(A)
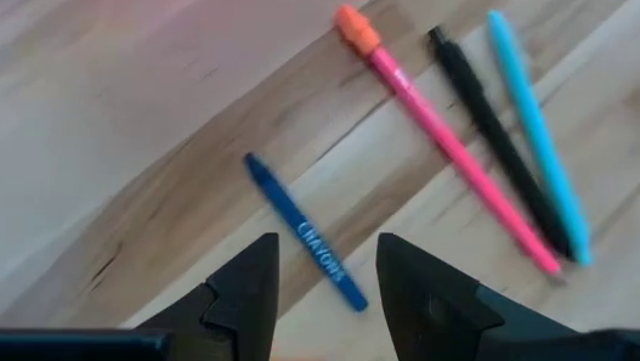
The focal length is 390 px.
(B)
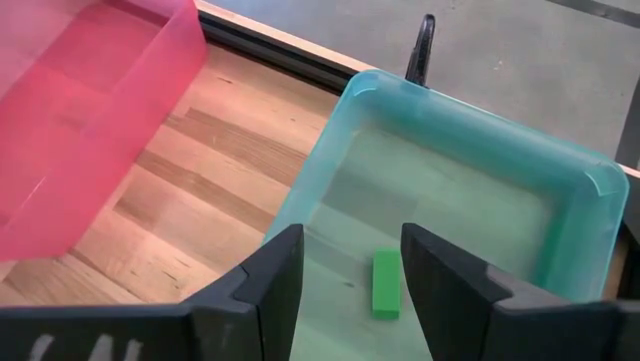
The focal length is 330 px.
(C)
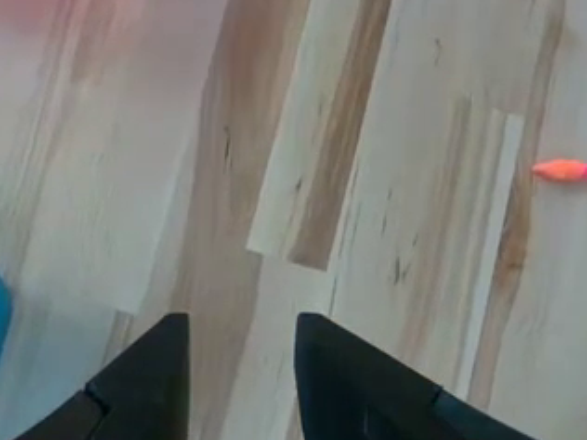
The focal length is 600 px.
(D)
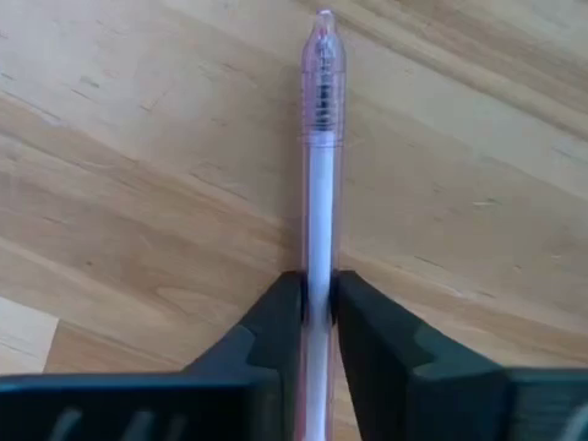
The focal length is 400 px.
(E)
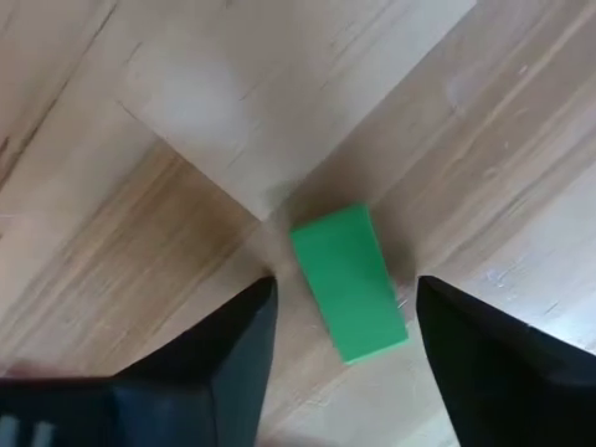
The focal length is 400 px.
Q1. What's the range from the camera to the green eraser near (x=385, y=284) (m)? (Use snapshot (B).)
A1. I'd estimate 0.243 metres.

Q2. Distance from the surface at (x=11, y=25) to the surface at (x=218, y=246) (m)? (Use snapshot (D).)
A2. approx 0.065 metres

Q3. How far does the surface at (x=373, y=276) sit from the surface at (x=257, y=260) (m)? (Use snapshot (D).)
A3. I get 0.030 metres.

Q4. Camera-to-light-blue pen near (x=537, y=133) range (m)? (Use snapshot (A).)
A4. The camera is 0.215 metres from the light-blue pen near (x=537, y=133).

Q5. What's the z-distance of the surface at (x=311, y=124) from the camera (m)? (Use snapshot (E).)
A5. It's about 0.091 metres away.

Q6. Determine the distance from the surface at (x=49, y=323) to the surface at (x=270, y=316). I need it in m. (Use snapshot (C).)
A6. Around 0.114 metres.

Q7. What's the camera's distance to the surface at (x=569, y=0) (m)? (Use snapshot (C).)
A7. Roughly 0.377 metres from the viewpoint.

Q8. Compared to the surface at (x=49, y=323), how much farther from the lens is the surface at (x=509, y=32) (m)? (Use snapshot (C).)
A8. The surface at (x=509, y=32) is farther by 0.077 metres.

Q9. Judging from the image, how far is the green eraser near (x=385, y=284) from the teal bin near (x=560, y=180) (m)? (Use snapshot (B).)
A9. Somewhere around 0.154 metres.

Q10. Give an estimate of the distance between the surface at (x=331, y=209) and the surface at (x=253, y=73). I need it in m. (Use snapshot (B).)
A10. Looks like 0.158 metres.

